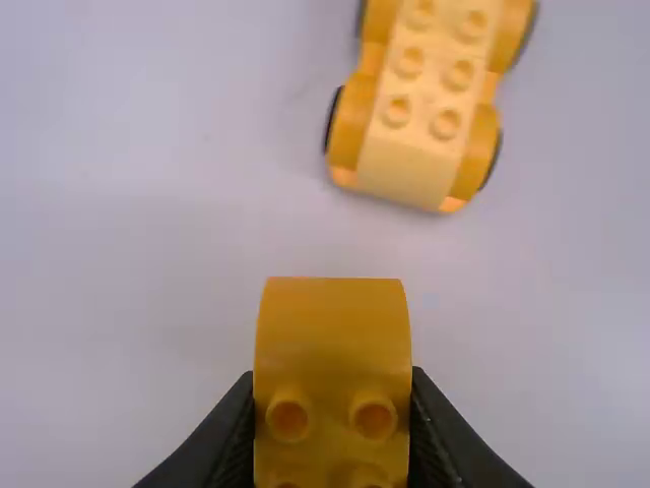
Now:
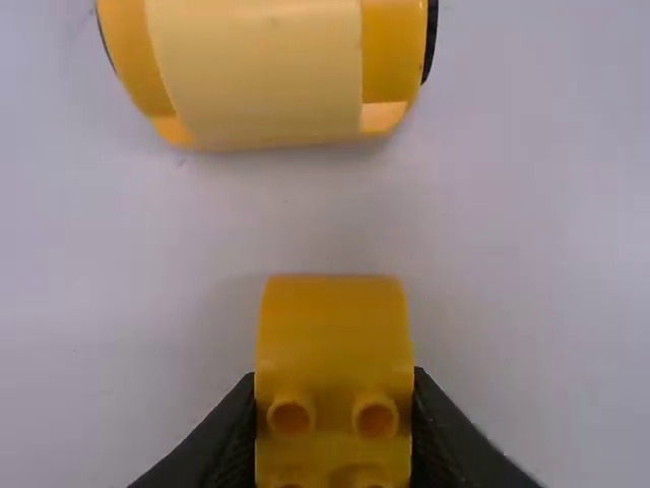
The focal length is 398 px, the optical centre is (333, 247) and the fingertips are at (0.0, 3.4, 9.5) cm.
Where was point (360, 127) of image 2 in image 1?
[439, 206]
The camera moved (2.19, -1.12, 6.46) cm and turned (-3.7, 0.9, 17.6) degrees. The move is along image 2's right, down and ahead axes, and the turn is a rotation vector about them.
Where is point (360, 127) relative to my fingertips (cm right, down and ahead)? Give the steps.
In image 1: (439, 206)
Lens distortion: small
Corrected for the turn = (439, 206) rotated by (3.7, -0.9, -17.6) degrees = (412, 151)
Disparity in x = 412 - 360 = 52 px
Pixels from centre = 412 - 333 = 79 px
Depth = (focal length * move right - pixels from centre * move ahead) / disparity = (398 * 2.19 - 79 * 6.46) / 52 = (871.62 - 510.34) / 52 = 361.28 / 52 = 6.9 cm
Right of the camera = (x - centre x) * depth / focal length = (360 - 333) * 6.9 / 398 = 0.5 cm
Down from the camera = (y - centre y) * depth / focal length = (127 - 247) * 6.9 / 398 = -2.1 cm
From the fingertips = (right, down, depth) - fingertips = (0.5, -2.1, 6.9) - (0.0, 3.4, 9.5) = (0.5, -5.5, -2.6) cm
Between the fingers? no
